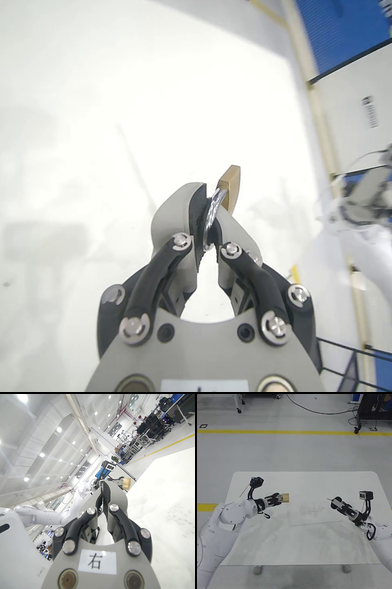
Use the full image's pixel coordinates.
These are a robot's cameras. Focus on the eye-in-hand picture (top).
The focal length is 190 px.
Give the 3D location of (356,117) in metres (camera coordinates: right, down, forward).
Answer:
(1.983, -0.984, 2.157)

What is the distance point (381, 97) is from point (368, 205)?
273.2 centimetres

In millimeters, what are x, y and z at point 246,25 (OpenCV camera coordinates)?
(463, -1586, 1698)

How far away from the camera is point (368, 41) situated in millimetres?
1844

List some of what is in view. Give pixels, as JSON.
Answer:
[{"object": "lock", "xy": [231, 185]}]

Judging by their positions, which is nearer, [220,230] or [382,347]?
[220,230]

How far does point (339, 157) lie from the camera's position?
2444 millimetres

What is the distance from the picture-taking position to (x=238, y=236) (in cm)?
10.0

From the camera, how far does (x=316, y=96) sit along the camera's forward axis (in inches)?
96.33

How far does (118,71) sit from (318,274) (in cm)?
265.5

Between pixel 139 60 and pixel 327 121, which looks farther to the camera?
pixel 327 121

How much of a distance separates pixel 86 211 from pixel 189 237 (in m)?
0.170

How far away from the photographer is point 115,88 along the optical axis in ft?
0.811

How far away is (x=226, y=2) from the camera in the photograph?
1553 mm

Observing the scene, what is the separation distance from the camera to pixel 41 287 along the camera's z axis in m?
0.185

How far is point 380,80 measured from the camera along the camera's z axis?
187.1 centimetres

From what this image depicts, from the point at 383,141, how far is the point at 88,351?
10.059 feet

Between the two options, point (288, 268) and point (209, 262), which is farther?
point (288, 268)
